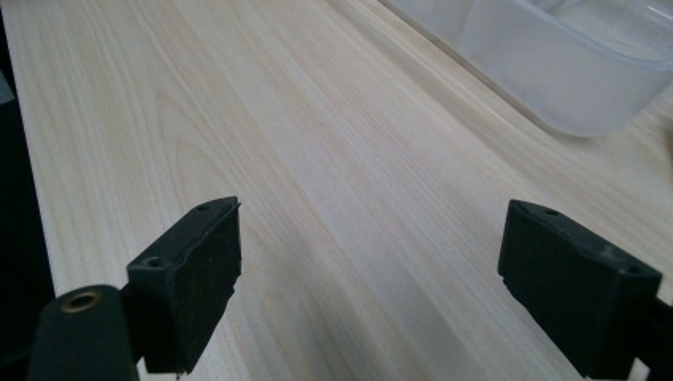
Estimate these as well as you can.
Question: How far does the camera sit from the spot at x=440, y=62?
1) 30.9 cm
2) 20.1 cm
Answer: 2) 20.1 cm

Question: the spot at x=348, y=321 or the spot at x=418, y=40 nearer to camera
1) the spot at x=418, y=40
2) the spot at x=348, y=321
Answer: 2) the spot at x=348, y=321

Question: If I'm looking through this camera, how far away is the spot at x=56, y=132?
1) 40.1 cm
2) 18.4 cm
Answer: 2) 18.4 cm

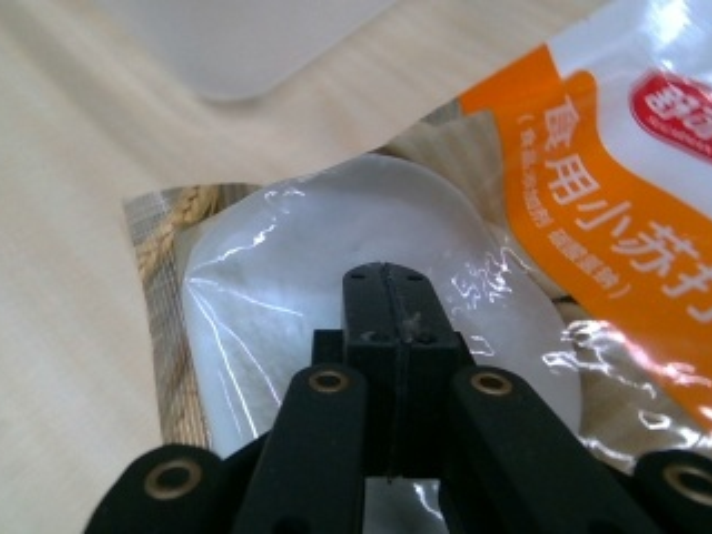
Question: How far does the camera sit from the spot at x=423, y=141?
1) 15.3 cm
2) 31.7 cm
3) 7.4 cm
Answer: 1) 15.3 cm

Question: the spot at x=581, y=41 or the spot at x=410, y=236 nearer to camera
1) the spot at x=410, y=236
2) the spot at x=581, y=41
Answer: 1) the spot at x=410, y=236

Question: If I'm looking through this camera, how far away is the spot at x=107, y=374?
1) 12.3 cm
2) 6.0 cm
Answer: 1) 12.3 cm

